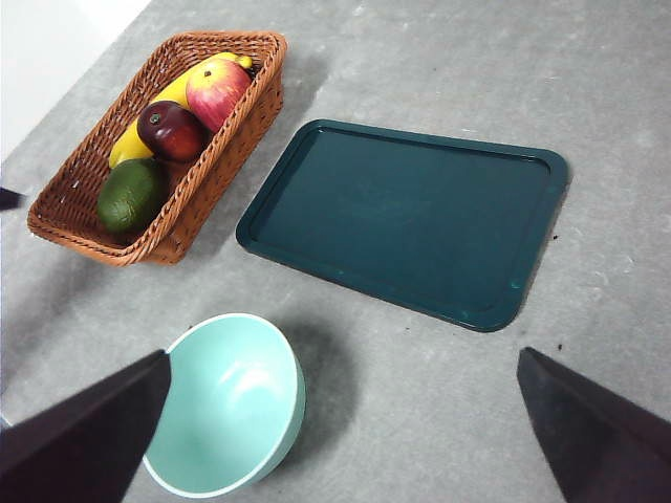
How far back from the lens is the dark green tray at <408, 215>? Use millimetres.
402mm
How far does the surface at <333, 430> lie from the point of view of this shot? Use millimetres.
336mm
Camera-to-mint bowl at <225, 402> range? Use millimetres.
368mm
